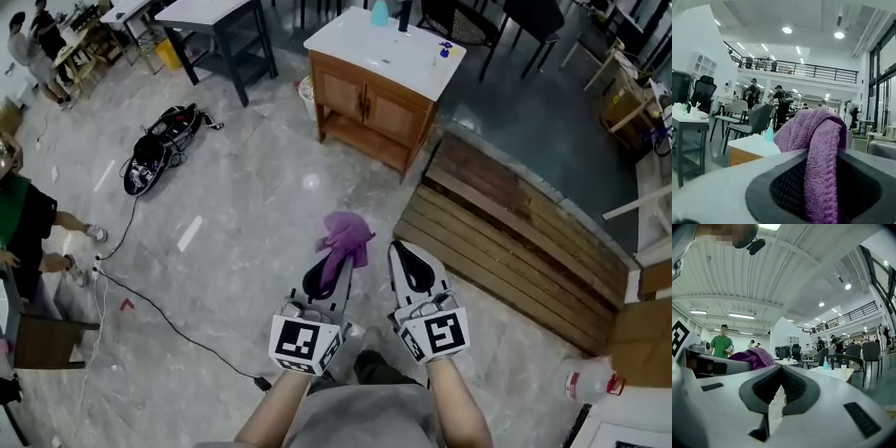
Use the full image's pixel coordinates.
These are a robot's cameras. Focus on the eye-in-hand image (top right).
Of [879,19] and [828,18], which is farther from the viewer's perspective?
[828,18]

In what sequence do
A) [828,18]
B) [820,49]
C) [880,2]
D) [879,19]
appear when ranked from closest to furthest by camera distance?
[880,2], [879,19], [828,18], [820,49]

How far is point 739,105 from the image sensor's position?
2.458 metres

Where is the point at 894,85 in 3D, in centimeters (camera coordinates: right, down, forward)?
(345.9, -72.1, 283.3)

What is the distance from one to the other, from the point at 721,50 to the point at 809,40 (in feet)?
14.193

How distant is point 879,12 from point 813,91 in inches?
193.25

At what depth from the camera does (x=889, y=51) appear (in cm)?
303.9

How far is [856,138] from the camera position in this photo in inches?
94.19

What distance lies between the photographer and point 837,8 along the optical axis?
3.509 metres

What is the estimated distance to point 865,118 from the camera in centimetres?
489.5

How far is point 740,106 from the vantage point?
2.447m

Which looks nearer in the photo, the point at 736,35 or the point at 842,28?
the point at 842,28

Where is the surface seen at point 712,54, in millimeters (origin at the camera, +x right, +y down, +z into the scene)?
(-2667, -1890, 4125)

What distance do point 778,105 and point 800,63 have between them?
359.0 centimetres

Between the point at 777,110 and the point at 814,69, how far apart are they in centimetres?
359.7

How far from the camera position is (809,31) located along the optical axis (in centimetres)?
568.2

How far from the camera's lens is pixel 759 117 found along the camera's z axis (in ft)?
5.294
